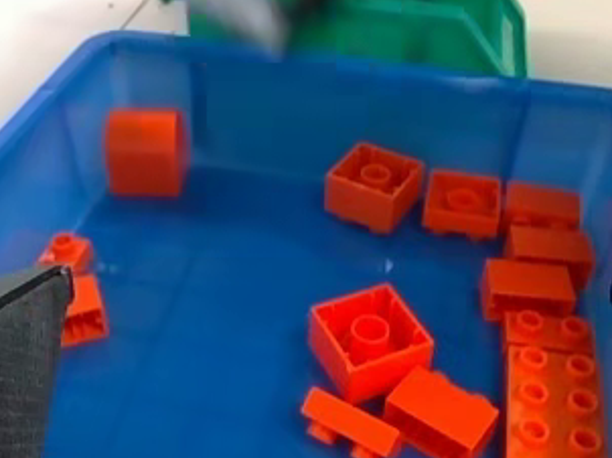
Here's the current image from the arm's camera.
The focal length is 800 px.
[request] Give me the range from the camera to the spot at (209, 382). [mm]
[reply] The depth is 274 mm.
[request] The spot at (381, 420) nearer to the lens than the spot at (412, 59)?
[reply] yes
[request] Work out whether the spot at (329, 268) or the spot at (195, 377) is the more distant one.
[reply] My answer is the spot at (329, 268).
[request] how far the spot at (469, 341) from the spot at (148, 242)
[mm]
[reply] 135 mm or so.
